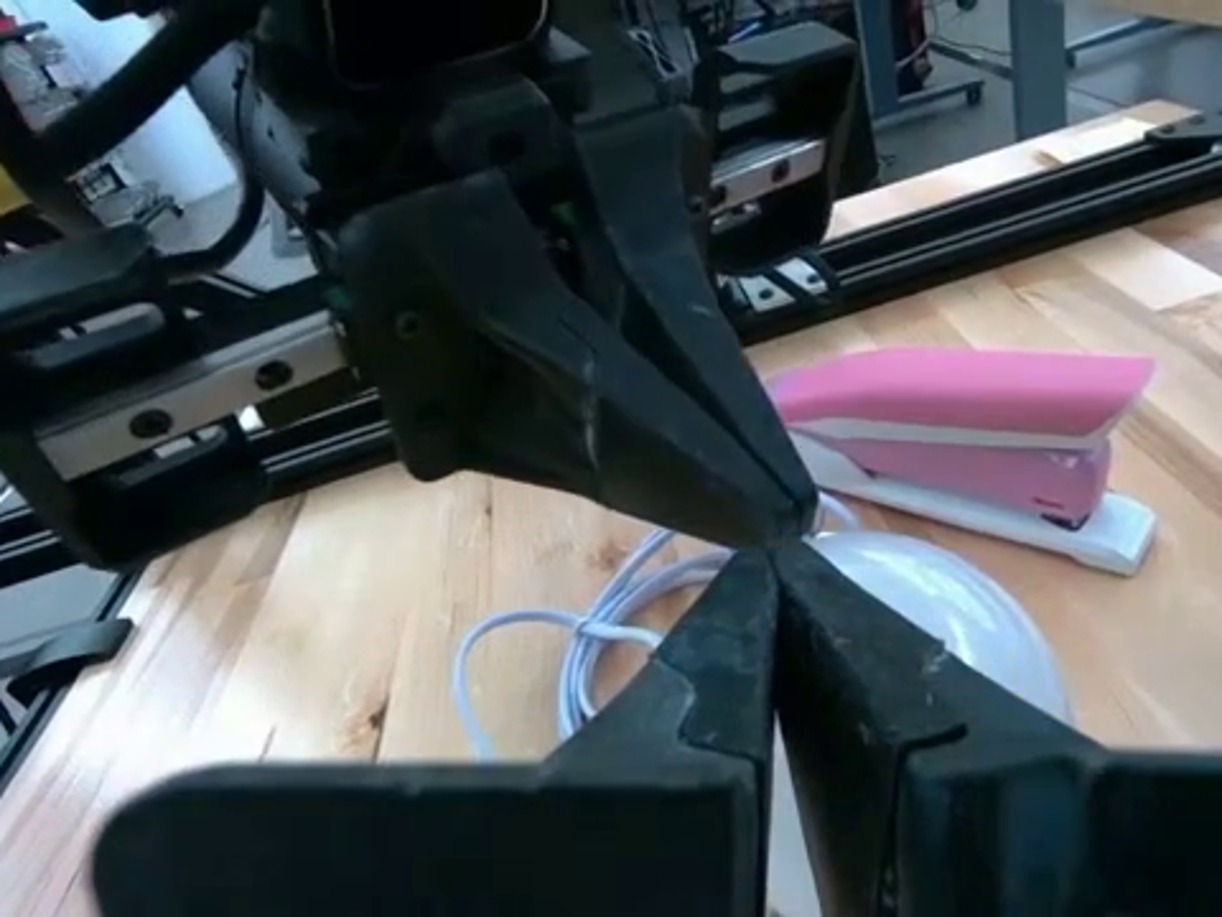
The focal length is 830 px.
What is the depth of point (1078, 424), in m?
0.25
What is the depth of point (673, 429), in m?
0.13
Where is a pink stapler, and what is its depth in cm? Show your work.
Pixel: (955, 434)
Edges: (957, 525), (968, 350)
Size in pixels = √((968 - 957)² + (525 - 350)²) = 175 px
Actual size ≈ 6.5 cm
Depth = focal length × actual size / size in pixels = 830 × 6.5 / 175 = 30.8 cm
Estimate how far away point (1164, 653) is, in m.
0.25
